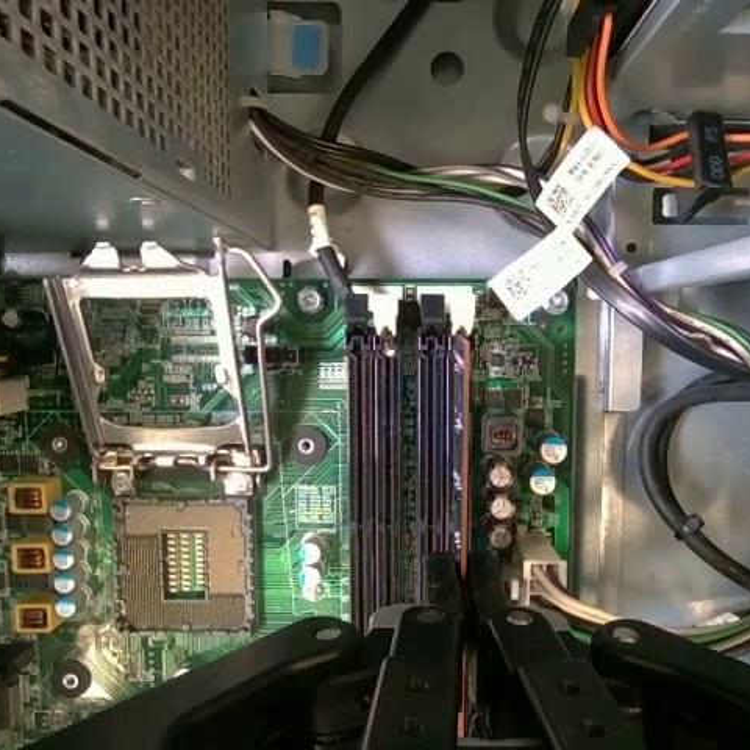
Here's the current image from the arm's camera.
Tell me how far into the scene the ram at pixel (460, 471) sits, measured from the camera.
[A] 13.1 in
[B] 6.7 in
[B] 6.7 in
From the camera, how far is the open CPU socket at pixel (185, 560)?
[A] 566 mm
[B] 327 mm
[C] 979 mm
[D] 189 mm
[D] 189 mm
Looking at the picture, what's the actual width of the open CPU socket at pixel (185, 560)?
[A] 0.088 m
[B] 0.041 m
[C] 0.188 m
[B] 0.041 m
